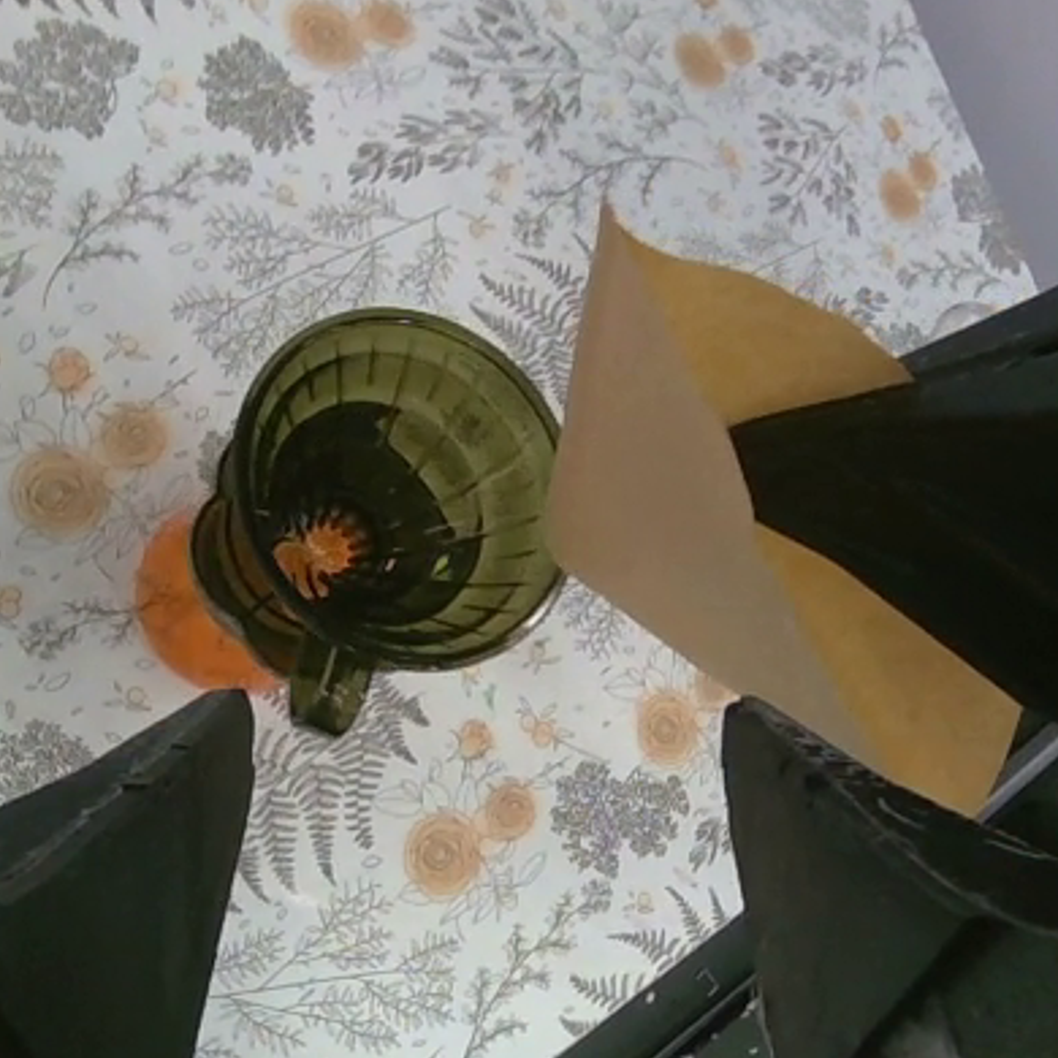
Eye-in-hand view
The camera's distance to the tan paper coffee filter seen at 693,351 comes out to 17.3 cm.
The camera's distance to the dark olive-green translucent cone-shaped dripper comes out to 37.0 cm.
The dark olive-green translucent cone-shaped dripper measures 12.2 cm across.
The estimated distance from the dark olive-green translucent cone-shaped dripper seen at 367,541 to the tan paper coffee filter seen at 693,351 is 21.3 cm.
